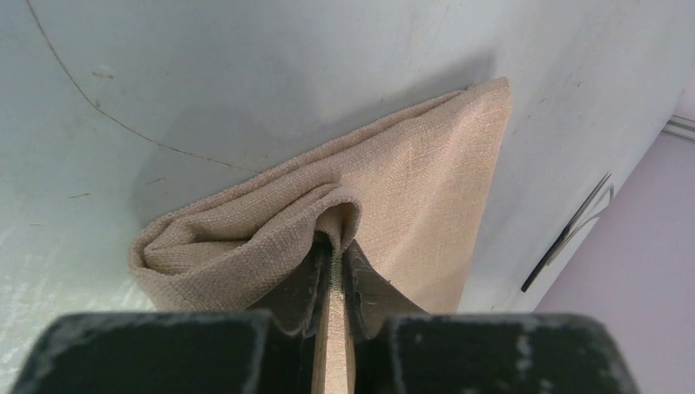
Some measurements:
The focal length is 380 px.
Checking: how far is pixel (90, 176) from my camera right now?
Roughly 85 mm.
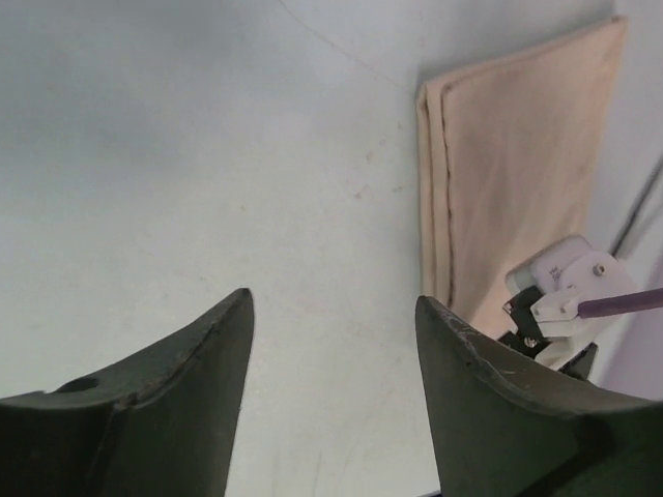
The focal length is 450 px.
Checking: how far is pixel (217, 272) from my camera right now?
Roughly 211 mm.
